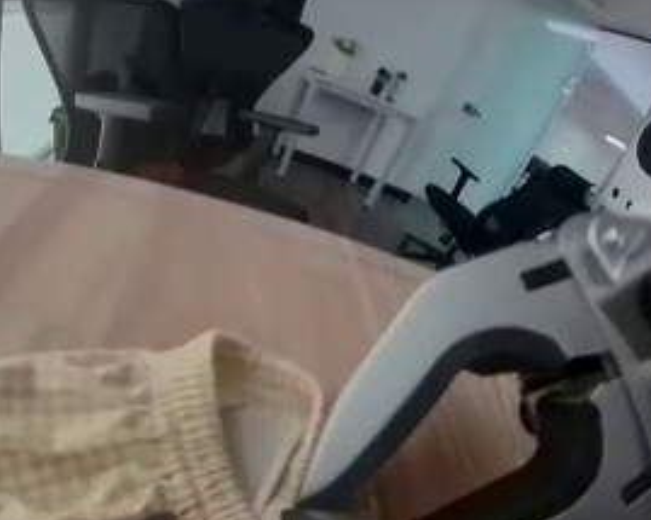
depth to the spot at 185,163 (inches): 43.0
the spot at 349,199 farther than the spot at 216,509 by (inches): 108.5
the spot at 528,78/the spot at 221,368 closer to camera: spot at 221,368
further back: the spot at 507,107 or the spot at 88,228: spot at 507,107
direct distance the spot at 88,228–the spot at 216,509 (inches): 6.8
